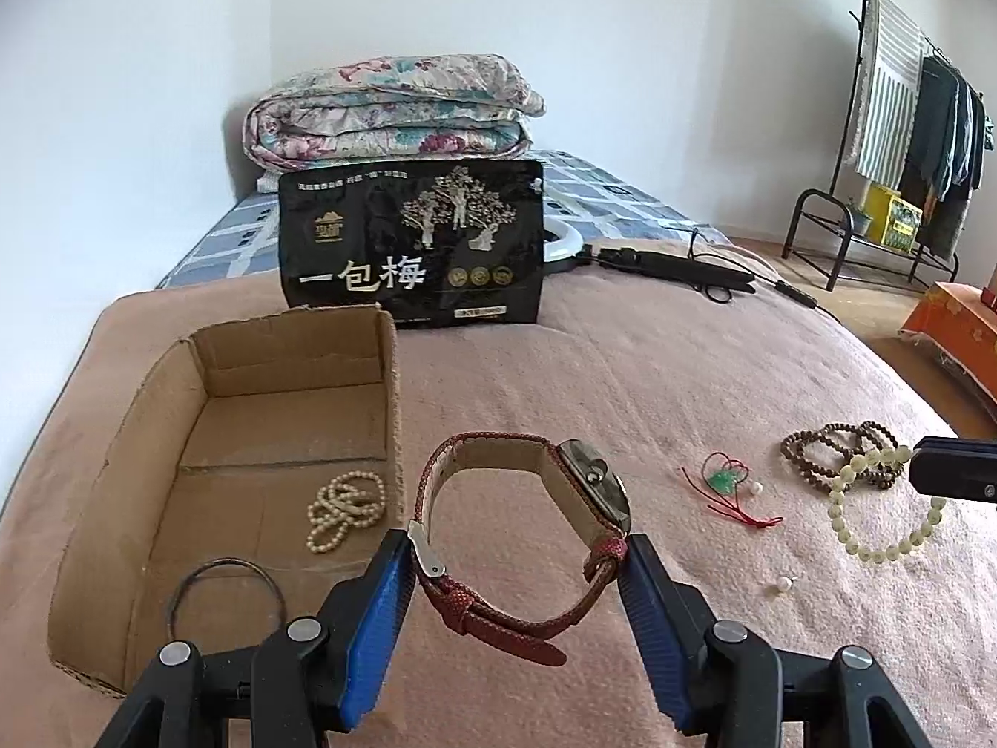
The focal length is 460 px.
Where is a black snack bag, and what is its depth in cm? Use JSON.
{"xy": [443, 243], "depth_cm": 37.5}
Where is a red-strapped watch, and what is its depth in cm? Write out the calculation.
Pixel: (575, 474)
Endpoints: (416, 496), (617, 575)
Size in pixels = √((617 - 416)² + (575 - 496)²) = 216 px
Real size ≈ 5.5 cm
Depth = focal length · real size / size in pixels = 460 · 5.5 / 216 = 11.7 cm
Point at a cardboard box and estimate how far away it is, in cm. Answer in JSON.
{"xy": [249, 414], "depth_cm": 29.8}
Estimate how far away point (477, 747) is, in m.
0.16
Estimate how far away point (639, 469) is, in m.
0.29
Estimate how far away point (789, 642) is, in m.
0.20
